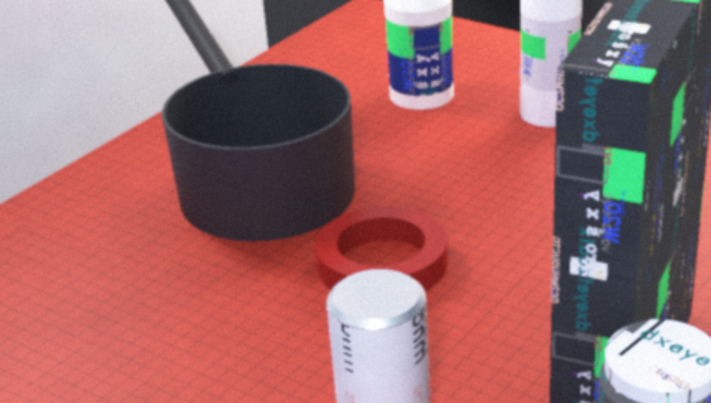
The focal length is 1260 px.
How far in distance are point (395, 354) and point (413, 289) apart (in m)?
0.04

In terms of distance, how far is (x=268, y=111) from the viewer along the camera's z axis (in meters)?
1.25

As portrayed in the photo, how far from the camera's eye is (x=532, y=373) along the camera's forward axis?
94.4cm

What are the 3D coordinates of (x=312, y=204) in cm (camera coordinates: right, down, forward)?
(-3.8, 0.3, 112.5)

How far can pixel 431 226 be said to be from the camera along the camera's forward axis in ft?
3.56

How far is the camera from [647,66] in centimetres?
69.5

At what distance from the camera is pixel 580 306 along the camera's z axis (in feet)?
2.54

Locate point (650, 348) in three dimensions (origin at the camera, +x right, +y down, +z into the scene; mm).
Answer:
(173, 86, 726)

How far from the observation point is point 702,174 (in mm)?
914

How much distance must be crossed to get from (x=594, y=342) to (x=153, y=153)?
626 mm

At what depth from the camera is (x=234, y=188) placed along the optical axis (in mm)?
1102

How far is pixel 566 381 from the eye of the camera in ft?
2.66

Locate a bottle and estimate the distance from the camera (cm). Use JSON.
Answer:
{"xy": [419, 35], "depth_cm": 128.7}

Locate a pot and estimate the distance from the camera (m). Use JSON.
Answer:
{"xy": [256, 116], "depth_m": 1.247}
